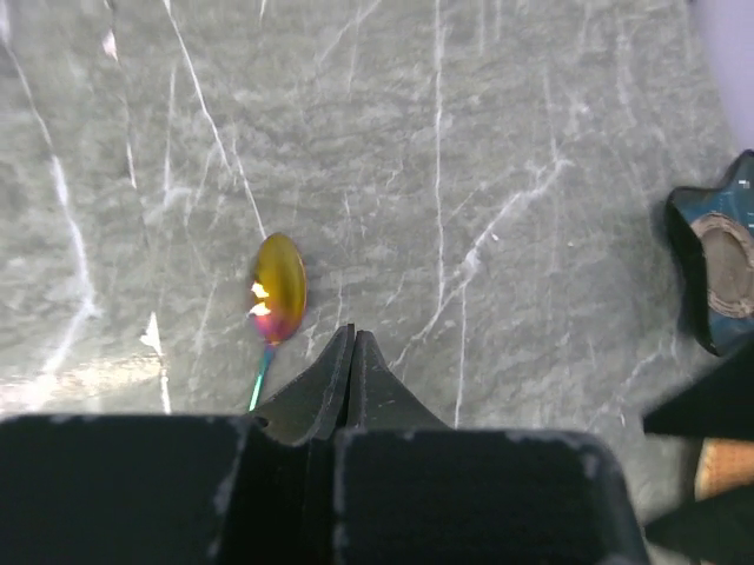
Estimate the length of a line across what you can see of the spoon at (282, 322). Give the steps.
Physical size: about 2.9 cm
Edges: (254, 321), (300, 323)
Size in pixels = sqrt((300 - 254)^2 + (323 - 321)^2) = 46 px
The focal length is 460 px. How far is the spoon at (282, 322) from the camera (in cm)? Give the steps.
Depth = focal length * physical size / size in pixels = 460 * 2.9 / 46 = 29.0 cm
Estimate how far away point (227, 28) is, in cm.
33.4
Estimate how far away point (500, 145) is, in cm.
39.5
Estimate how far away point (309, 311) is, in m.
0.315
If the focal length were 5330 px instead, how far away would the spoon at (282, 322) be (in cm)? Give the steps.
Depth = focal length * physical size / size in pixels = 5330 * 2.9 / 46 = 336.0 cm
